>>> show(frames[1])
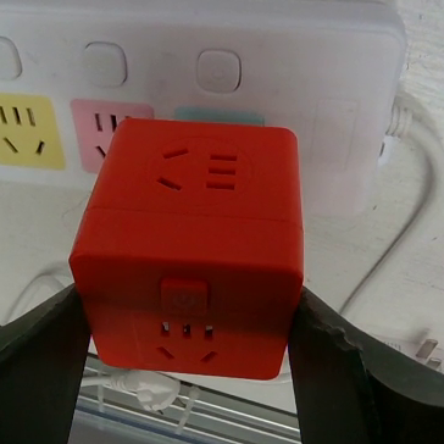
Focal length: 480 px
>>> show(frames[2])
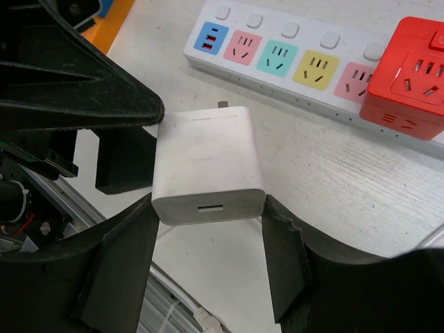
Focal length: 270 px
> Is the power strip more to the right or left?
Right.
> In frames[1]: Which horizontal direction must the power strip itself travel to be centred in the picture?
Right.
